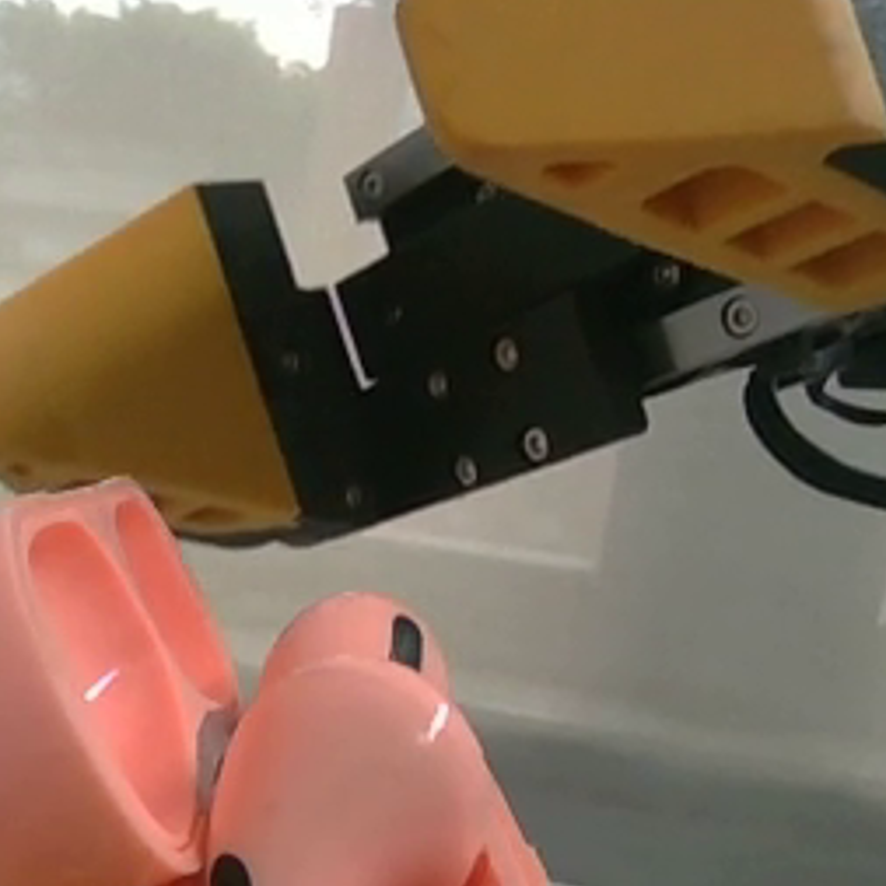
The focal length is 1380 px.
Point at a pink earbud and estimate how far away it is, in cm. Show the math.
Pixel: (355, 810)
Edges: (215, 800), (499, 800)
Span in pixels = 499 − 215 = 284 px
Actual span ≈ 1.5 cm
Distance from the camera = focal length × actual span / span in pixels = 1380 × 1.5 / 284 = 7.3 cm
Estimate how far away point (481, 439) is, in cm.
22.1
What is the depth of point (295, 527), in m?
0.23
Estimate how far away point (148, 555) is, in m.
0.09
